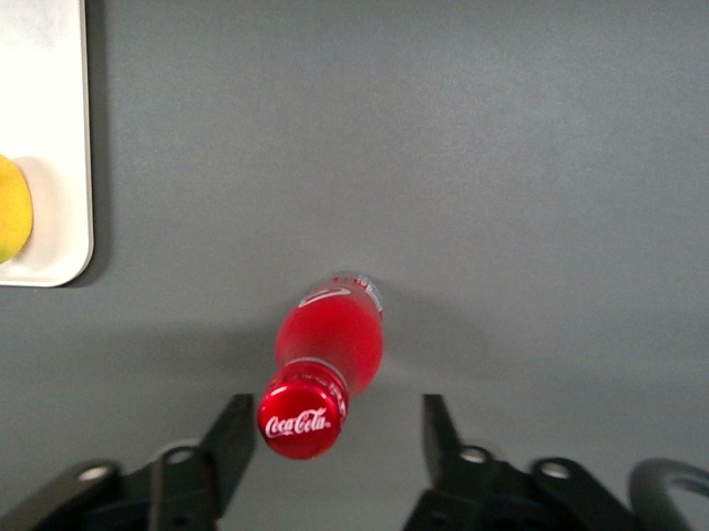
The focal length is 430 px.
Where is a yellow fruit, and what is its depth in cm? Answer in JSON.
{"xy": [11, 210], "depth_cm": 28.5}
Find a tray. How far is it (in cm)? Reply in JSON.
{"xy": [50, 144], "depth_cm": 30.3}
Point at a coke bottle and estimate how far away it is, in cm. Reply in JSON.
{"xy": [327, 360], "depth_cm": 15.7}
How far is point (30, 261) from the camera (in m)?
0.31
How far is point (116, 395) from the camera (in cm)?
32.2
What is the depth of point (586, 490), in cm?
8.9
